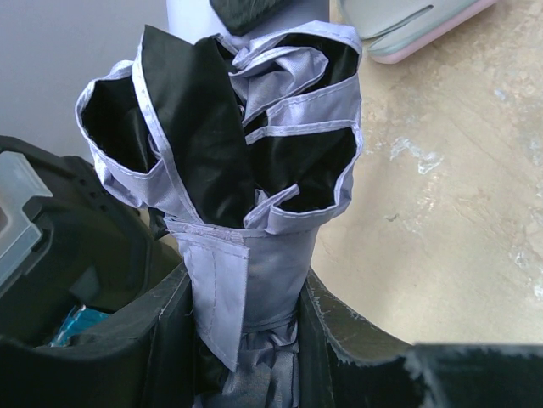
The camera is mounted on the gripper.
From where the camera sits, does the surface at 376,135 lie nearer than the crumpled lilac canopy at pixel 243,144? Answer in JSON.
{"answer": false}
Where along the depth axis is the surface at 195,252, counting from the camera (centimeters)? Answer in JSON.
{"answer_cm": 10.1}
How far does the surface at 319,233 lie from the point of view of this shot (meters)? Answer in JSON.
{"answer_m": 0.434}
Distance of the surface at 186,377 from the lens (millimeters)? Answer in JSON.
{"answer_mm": 99}
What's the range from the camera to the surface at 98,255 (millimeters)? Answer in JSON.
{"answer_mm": 317}
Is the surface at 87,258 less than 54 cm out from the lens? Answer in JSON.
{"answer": true}
